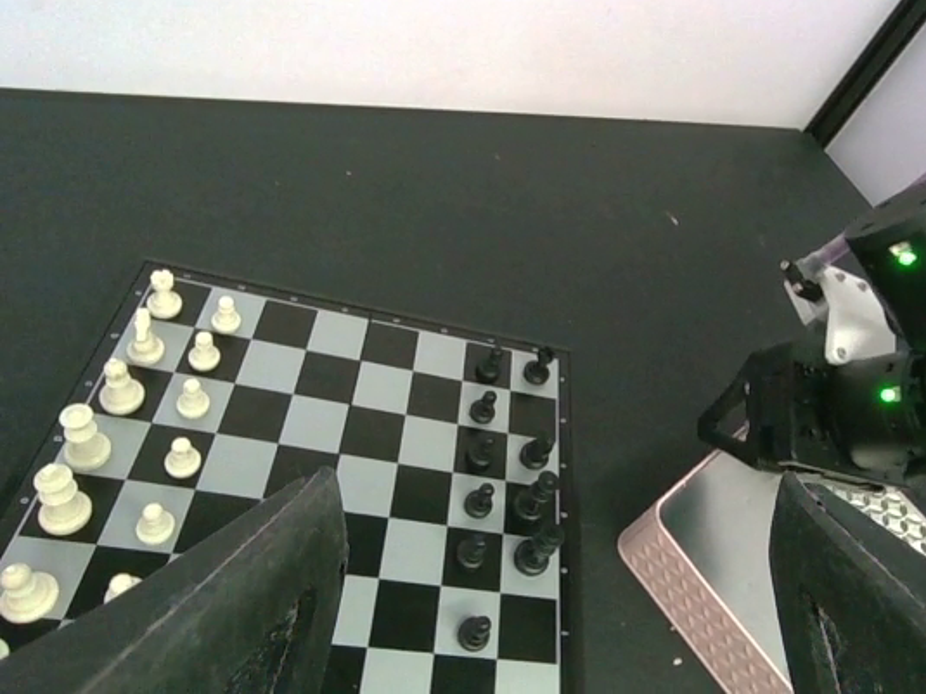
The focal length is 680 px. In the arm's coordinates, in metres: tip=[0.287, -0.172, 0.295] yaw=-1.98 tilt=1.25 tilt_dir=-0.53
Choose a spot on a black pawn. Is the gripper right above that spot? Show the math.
Black pawn: pixel (532, 554)
Going straight down, the gripper lands: below the image
Error right in the image ≈ 0.077 m
Error up in the image ≈ 0.109 m
Image right, in the arm's axes = (cos(yaw), sin(yaw)) = (cos(-1.98), sin(-1.98)) = (-0.398, -0.917)
Image up, in the arm's axes = (-sin(yaw), cos(yaw)) = (0.917, -0.398)
Move = error right · image right + error up · image up = 0.077 · (-0.398, -0.917) + 0.109 · (0.917, -0.398) = (0.069, -0.114) m
Target = tip + move = (0.287, -0.172) + (0.069, -0.114) = (0.356, -0.286) m
Distance to move = √(0.069² + (-0.114)²) = 0.133 m
Lined up (within 0.02 m)? 0.133 ≥ 0.02, so no
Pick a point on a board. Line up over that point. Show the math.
Board: pixel (364, 391)
Going straight down, the gripper lands: below the image
Error right in the image ≈ -0.029 m
Error up in the image ≈ 0.192 m
Image right, in the arm's axes = (cos(yaw), sin(yaw)) = (cos(-1.98), sin(-1.98)) = (-0.398, -0.917)
Image up, in the arm's axes = (-sin(yaw), cos(yaw)) = (0.917, -0.398)
Move = error right · image right + error up · image up = -0.029 · (-0.398, -0.917) + 0.192 · (0.917, -0.398) = (0.188, -0.050) m
Target = tip + move = (0.287, -0.172) + (0.188, -0.050) = (0.475, -0.222) m
Distance to move = √(0.188² + (-0.050)²) = 0.195 m
Lined up before the move (within 0.02 m)? 0.195 ≥ 0.02, so no
